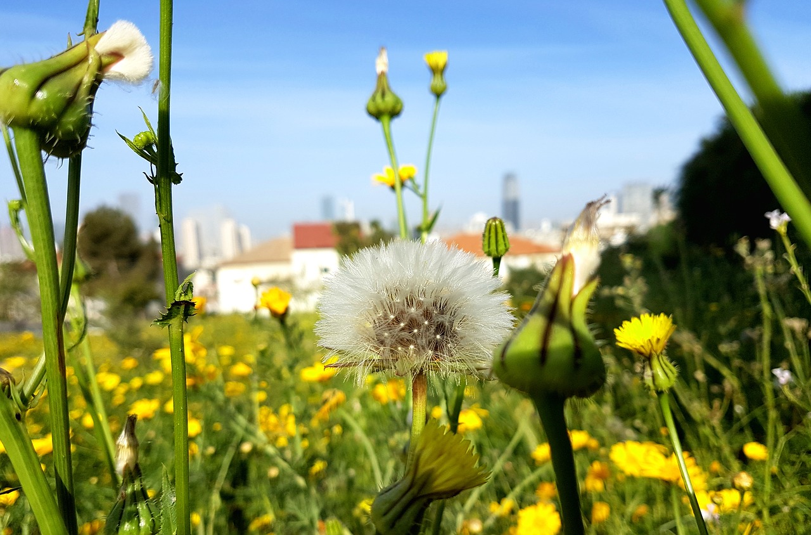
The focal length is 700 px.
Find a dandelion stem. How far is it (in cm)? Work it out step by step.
Position in the image: (426, 168)
Endpoints: (423, 243), (438, 95)
Size in the image = sqrt((438 - 423)^2 + (243 - 95)^2) = 149 px
Real size ≈ 4.5 cm
Depth = focal length * real size / size in the image = 700 * 4.5 / 149 = 21.1 cm
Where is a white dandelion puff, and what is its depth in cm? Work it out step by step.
Position in the image: (413, 311)
Endpoints: (319, 309), (512, 315)
Size in the image = sqrt((512 - 319)^2 + (315 - 309)^2) = 193 px
Real size ≈ 3.2 cm
Depth = focal length * real size / size in the image = 700 * 3.2 / 193 = 11.6 cm
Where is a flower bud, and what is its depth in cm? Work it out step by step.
Position in the image: (559, 324)
Endpoints: (540, 393), (595, 201)
Size in the image = sqrt((595 - 540)^2 + (393 - 201)^2) = 200 px
Real size ≈ 2.4 cm
Depth = focal length * real size / size in the image = 700 * 2.4 / 200 = 8.4 cm
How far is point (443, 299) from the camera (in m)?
0.120
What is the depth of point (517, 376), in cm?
8.4
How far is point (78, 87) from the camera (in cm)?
8.9
